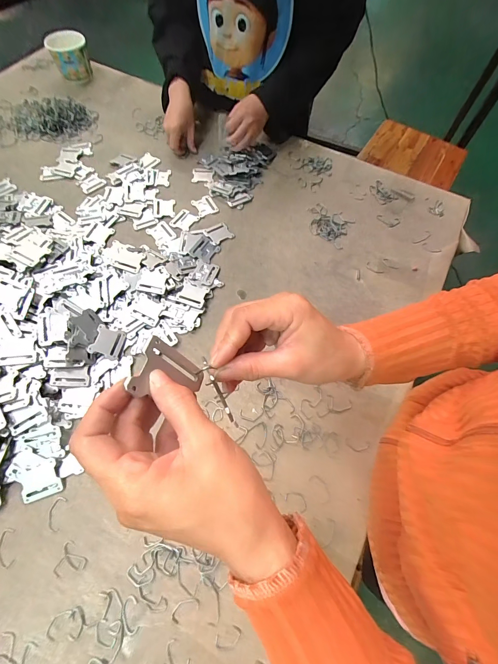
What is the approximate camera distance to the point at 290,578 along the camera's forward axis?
0.15 m

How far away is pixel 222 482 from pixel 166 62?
847mm

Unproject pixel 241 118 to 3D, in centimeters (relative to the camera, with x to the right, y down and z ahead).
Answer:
(-1.6, -44.1, 63.9)

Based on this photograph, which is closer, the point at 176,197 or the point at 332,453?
the point at 332,453

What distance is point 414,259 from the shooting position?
0.61m

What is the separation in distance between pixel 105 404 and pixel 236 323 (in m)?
0.10

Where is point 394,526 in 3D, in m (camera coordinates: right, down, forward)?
(0.154, 0.206, 0.327)

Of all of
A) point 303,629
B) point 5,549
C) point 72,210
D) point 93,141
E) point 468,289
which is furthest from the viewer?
point 93,141

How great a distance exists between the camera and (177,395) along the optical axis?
0.18 meters

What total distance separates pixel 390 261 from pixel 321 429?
1.201 feet

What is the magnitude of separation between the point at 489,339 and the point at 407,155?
1047 mm

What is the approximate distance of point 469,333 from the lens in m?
0.27

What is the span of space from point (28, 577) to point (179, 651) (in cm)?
20.2

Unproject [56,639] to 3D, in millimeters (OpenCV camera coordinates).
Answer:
(-217, 348, 350)

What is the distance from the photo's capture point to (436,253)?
0.62m

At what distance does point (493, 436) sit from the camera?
18.4cm

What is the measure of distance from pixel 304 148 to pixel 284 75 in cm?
18.6

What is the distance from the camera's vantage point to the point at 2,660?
342mm

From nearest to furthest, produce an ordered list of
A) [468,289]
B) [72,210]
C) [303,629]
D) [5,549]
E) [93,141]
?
[303,629], [468,289], [5,549], [72,210], [93,141]

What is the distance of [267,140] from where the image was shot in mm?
755

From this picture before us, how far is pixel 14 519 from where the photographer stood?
15.73 inches

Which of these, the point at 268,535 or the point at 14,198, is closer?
the point at 268,535

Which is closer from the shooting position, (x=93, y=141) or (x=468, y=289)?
(x=468, y=289)
